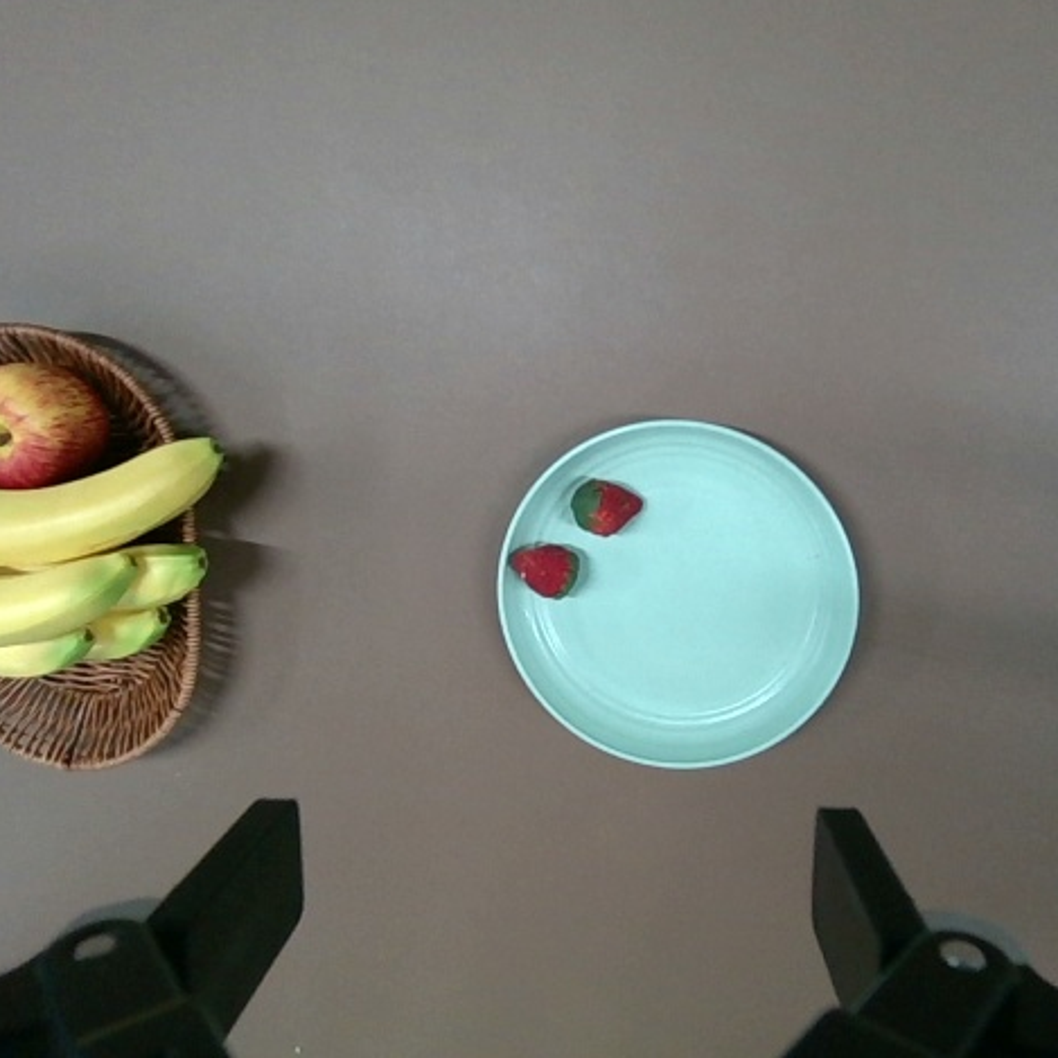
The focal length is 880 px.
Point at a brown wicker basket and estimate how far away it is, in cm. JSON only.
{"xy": [93, 713], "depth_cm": 57.4}
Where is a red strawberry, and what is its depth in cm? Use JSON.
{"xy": [603, 506], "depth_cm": 47.0}
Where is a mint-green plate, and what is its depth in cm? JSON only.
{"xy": [700, 639], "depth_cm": 50.4}
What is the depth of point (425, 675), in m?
0.54
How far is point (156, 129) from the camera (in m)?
0.50
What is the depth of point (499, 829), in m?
0.56
